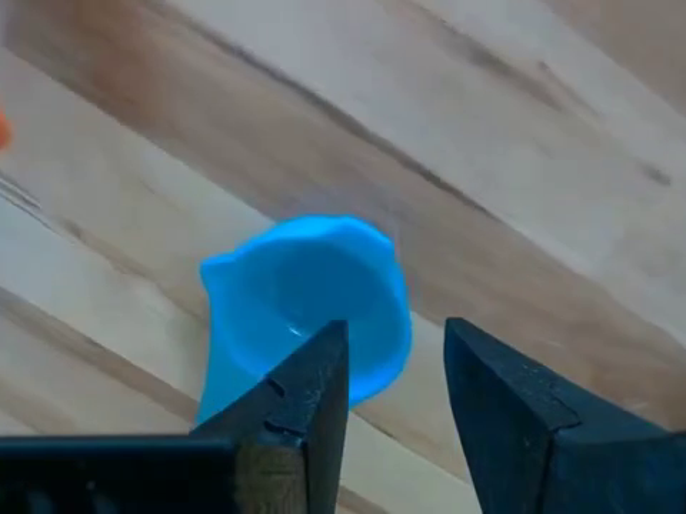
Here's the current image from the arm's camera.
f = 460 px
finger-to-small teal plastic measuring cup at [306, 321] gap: 4.4cm
